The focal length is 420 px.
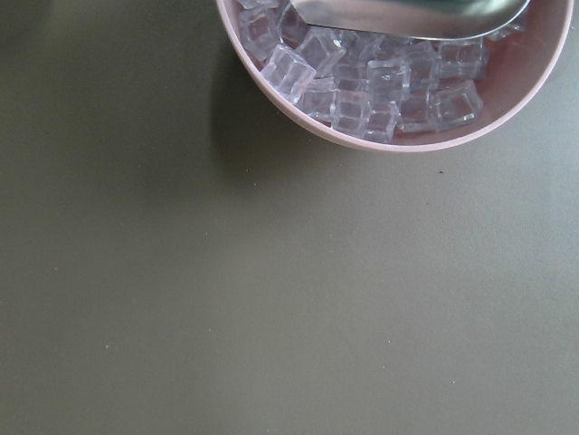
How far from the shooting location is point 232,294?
0.300 metres

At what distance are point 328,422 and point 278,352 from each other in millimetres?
64

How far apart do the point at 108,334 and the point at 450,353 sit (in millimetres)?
250

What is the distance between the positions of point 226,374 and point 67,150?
0.631 ft

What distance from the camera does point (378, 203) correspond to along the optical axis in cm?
31.4

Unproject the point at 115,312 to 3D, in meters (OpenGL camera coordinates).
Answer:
(-0.122, -0.067, -0.290)

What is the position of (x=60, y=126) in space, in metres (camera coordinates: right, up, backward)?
(-0.160, 0.062, -0.290)

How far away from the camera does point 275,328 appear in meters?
0.303

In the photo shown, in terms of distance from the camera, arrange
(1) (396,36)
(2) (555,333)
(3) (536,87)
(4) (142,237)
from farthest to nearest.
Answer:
(2) (555,333) > (4) (142,237) > (1) (396,36) > (3) (536,87)

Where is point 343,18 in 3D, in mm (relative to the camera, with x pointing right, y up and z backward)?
(30, 113, -239)

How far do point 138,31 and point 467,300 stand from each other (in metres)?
0.313

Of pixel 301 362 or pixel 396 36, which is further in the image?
pixel 301 362

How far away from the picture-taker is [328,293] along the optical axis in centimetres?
30.8

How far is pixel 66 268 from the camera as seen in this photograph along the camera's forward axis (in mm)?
287

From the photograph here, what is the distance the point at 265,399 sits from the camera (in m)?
0.300

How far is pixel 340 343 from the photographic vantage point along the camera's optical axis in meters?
0.308

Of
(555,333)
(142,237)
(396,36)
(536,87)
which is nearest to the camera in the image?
(536,87)

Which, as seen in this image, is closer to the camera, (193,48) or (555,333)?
(193,48)

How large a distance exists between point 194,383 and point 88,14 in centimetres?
27.1

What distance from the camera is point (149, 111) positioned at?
297 millimetres

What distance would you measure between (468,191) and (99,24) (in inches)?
11.72

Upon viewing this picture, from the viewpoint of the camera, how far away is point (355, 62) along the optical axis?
0.258 metres

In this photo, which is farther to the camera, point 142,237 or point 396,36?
point 142,237
